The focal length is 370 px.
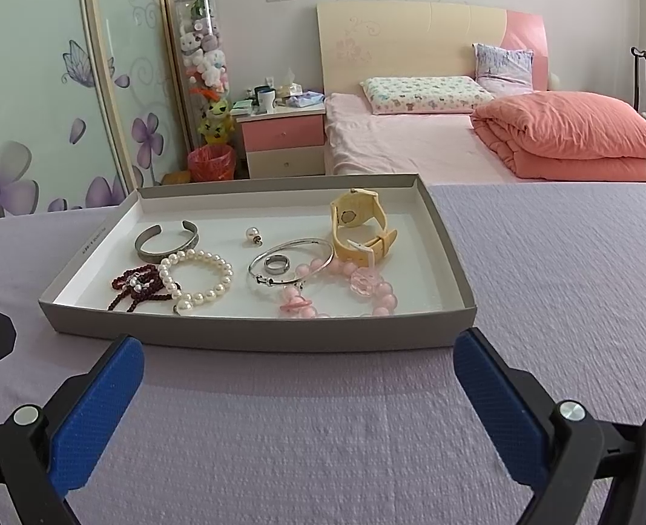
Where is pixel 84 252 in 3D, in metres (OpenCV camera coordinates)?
(-0.226, -0.005, 0.304)

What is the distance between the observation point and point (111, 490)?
0.517ft

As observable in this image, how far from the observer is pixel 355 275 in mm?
295

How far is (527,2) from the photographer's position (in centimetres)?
170.0

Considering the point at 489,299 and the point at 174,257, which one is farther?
the point at 174,257

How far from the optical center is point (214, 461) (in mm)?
181

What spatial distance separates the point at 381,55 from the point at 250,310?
6.717ft

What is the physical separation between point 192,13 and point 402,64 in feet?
4.05

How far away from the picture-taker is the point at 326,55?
1879 millimetres

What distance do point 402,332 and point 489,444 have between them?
8.9 cm

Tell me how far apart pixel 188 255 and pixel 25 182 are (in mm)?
926

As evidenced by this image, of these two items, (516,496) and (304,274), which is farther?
(304,274)

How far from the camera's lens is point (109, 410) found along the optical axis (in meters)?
0.08

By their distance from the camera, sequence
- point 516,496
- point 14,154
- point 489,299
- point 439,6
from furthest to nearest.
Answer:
1. point 439,6
2. point 14,154
3. point 489,299
4. point 516,496

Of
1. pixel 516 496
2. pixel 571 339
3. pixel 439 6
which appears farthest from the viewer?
pixel 439 6

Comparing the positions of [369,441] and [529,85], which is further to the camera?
[529,85]

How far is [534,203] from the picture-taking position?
1.272 ft

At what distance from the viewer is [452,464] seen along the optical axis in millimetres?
172

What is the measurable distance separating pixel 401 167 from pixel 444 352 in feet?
3.43

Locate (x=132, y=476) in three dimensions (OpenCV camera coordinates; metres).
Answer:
(-0.105, 0.126, 0.167)

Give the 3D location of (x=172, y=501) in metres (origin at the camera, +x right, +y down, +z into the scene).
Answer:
(-0.077, 0.130, 0.159)

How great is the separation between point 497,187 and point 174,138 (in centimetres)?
197.7

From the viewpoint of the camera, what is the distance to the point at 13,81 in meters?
0.71
